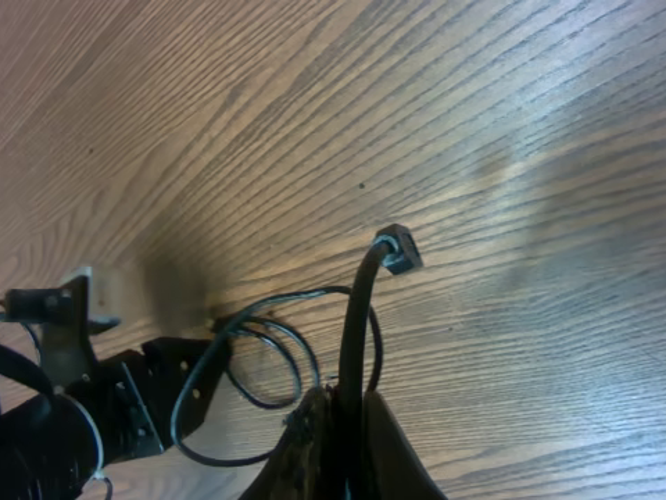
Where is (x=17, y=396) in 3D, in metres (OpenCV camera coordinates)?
(-0.364, 0.169, 0.535)

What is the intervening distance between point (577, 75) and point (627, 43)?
23mm

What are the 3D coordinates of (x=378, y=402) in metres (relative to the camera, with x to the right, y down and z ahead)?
(0.009, 0.029, 0.085)

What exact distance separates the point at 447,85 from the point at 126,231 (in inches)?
11.71

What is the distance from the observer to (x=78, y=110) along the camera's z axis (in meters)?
0.384

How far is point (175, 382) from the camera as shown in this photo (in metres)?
0.313

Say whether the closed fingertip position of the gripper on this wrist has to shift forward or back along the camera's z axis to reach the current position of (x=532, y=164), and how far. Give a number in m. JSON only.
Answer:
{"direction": "forward", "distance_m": 0.130}

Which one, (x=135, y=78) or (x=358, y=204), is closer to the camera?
(x=358, y=204)

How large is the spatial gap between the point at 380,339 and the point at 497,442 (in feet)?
0.321

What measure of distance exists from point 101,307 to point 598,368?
42.8 centimetres

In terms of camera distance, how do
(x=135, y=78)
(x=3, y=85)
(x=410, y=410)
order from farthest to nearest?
(x=3, y=85)
(x=135, y=78)
(x=410, y=410)

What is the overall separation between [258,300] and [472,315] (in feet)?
0.526

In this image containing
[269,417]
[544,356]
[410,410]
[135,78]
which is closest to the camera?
[544,356]

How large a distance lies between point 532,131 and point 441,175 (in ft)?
0.170

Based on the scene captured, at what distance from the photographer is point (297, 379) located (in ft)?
1.145

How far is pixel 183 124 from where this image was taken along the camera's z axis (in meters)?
0.331

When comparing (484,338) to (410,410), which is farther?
(410,410)

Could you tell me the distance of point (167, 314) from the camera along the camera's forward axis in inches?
15.87

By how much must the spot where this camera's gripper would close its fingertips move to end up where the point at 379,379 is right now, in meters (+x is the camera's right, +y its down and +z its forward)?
(0.028, 0.056, 0.216)

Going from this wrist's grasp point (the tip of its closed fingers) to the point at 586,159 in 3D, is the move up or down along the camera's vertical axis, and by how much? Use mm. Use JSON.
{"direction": "up", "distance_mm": 79}

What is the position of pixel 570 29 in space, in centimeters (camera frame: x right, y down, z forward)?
(11.0, -10.2, 20.1)

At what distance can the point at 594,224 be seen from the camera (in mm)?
219

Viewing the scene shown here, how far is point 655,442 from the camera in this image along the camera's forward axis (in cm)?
23.4

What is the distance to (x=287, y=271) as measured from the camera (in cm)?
32.3

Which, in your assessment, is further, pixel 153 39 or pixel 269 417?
pixel 269 417

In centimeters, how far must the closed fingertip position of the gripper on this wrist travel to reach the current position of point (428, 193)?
18.2

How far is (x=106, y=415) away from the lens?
0.287 meters
